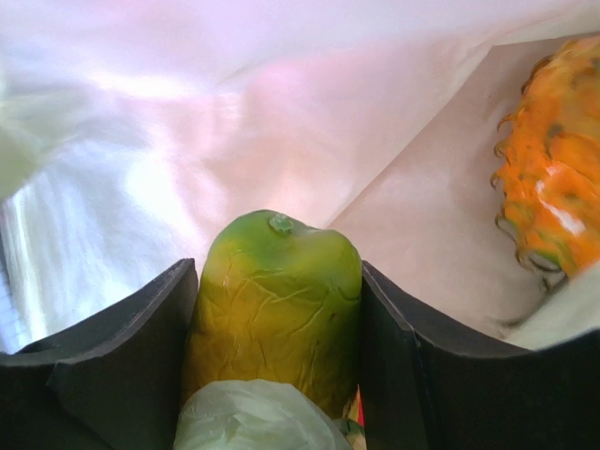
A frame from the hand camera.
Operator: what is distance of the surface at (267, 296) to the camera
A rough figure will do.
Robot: Close to 10 cm.
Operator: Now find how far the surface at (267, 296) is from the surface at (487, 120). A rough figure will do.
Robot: 19 cm
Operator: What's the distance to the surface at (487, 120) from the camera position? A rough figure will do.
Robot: Depth: 24 cm.
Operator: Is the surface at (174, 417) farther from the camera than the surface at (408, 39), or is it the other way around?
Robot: The surface at (408, 39) is the more distant one.
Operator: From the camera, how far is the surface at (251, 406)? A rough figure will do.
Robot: Somewhere near 10 cm.
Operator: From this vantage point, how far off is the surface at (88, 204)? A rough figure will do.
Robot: Looks like 27 cm.
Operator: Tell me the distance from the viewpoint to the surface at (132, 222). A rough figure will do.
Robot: 28 cm or so.
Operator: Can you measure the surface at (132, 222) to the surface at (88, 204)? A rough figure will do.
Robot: That's roughly 3 cm.
